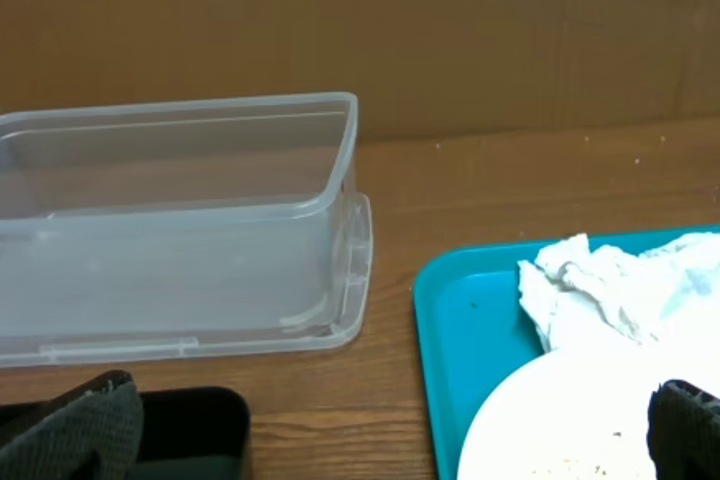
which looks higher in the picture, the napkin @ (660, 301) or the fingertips The napkin @ (660, 301)
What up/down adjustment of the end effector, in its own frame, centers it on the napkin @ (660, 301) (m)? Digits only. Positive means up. -0.112
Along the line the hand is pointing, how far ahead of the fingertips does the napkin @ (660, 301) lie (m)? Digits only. 0.186
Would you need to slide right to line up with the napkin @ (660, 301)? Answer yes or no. Yes
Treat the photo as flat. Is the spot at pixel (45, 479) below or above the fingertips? Below
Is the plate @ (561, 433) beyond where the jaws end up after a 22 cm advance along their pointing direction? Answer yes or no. No
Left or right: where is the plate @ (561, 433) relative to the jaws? right
